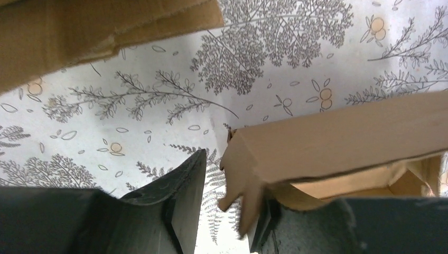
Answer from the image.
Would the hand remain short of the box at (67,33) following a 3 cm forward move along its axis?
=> Nope.
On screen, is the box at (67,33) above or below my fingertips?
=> Above.
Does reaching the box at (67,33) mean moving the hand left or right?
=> Left.
